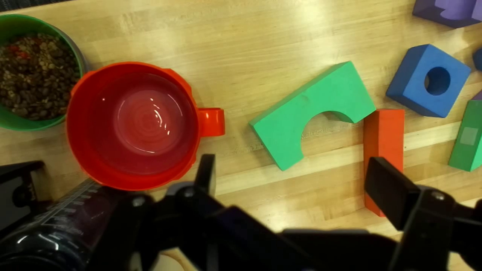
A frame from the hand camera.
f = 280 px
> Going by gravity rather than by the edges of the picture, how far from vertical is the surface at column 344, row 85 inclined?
88 deg
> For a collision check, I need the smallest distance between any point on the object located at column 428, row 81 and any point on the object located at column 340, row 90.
1.5 in
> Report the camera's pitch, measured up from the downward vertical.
11 deg
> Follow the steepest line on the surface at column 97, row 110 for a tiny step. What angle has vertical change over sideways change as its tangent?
76 deg
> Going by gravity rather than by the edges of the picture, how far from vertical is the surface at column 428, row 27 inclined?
90 deg
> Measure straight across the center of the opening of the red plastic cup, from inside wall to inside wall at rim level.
5.1 in
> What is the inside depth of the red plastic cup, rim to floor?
3.0 in
